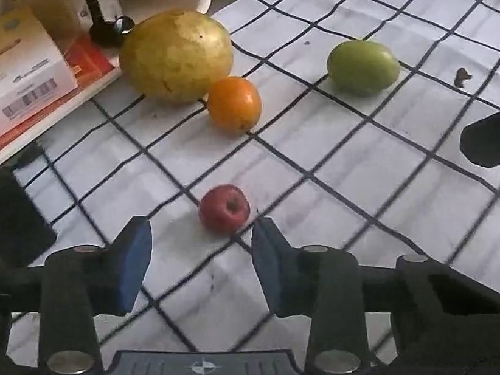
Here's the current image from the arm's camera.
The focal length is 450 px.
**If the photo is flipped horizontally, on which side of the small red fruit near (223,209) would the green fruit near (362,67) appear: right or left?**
left

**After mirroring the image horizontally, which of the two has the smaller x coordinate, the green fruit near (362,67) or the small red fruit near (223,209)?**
the green fruit

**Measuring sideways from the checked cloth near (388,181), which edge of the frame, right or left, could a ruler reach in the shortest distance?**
right

